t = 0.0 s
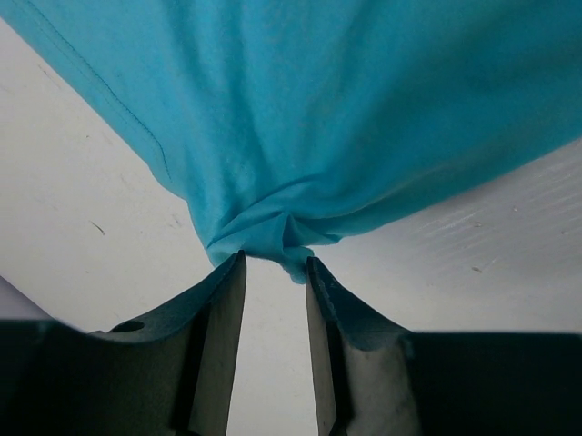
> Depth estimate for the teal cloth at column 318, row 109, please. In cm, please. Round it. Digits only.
14
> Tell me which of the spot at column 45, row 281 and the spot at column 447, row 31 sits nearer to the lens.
spot at column 447, row 31
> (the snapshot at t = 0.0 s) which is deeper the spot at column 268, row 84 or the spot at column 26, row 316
spot at column 26, row 316
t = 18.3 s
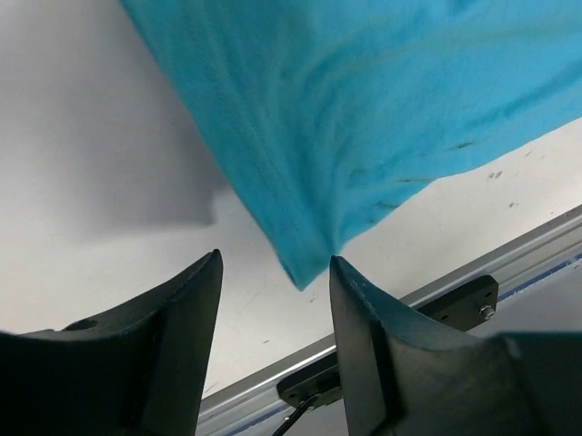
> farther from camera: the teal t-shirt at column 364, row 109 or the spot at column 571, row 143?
spot at column 571, row 143
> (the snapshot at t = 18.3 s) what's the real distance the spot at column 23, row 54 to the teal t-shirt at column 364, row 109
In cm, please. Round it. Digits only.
11
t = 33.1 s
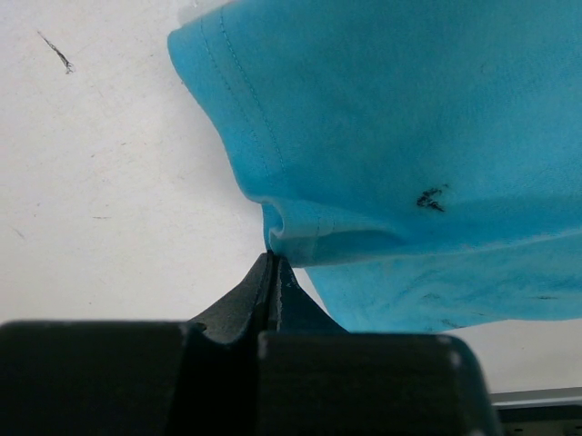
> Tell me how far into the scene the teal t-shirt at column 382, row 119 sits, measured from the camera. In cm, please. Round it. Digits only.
12
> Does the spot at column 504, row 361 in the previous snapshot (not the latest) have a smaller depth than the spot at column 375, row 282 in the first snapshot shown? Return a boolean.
true
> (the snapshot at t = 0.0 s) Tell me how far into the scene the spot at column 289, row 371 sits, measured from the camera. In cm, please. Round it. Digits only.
27
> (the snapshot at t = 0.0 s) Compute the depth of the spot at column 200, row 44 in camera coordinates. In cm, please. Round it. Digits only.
14
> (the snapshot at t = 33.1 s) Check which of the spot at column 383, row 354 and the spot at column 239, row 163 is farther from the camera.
spot at column 239, row 163
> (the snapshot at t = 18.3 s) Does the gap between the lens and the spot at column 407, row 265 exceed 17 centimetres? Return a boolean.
true
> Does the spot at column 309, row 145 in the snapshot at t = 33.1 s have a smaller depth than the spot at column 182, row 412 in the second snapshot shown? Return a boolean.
false
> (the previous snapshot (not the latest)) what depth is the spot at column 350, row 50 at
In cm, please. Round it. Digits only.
13
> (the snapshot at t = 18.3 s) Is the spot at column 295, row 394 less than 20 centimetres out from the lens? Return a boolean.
false
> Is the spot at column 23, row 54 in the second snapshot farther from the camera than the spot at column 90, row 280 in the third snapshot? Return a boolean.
false
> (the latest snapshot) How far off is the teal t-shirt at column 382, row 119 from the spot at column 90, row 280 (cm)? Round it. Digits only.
19
